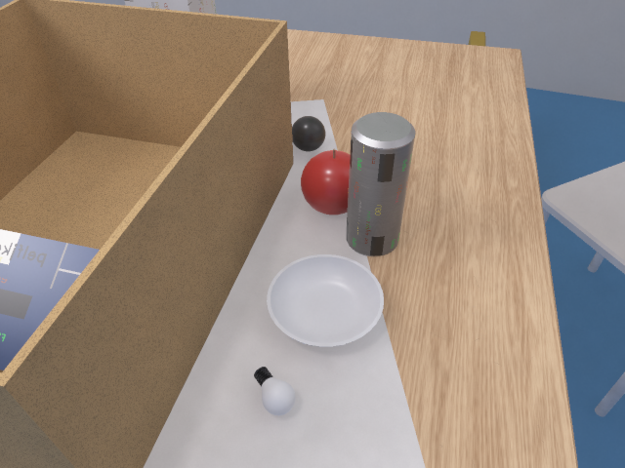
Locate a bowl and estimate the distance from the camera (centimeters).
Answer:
(325, 300), 44.7 centimeters

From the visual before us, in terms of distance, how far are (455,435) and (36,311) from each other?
0.313m

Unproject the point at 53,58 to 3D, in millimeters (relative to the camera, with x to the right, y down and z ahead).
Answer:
(-303, -205, 583)

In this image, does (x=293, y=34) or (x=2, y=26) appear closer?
(x=2, y=26)

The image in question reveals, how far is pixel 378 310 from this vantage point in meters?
0.418

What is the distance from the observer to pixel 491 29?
2.467 m

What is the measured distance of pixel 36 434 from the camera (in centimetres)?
24.4

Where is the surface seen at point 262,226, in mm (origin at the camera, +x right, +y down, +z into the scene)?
(-53, -8, 523)

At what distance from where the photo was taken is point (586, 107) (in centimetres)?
244.6

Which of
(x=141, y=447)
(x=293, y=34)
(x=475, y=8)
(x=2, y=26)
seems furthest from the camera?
(x=475, y=8)

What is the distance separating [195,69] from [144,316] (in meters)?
0.326

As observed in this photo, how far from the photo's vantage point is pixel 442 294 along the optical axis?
0.456 meters

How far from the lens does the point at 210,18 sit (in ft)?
1.629

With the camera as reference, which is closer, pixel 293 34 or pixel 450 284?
pixel 450 284

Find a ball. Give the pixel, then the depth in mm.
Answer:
(308, 134), 589 mm

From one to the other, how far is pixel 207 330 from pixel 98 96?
351 millimetres

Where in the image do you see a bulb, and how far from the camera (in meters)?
(274, 393), 0.361 meters

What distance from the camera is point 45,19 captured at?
21.61 inches

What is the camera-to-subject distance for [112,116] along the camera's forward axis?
619mm

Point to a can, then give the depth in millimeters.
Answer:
(378, 181), 421 millimeters

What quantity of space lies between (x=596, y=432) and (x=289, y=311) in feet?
4.012
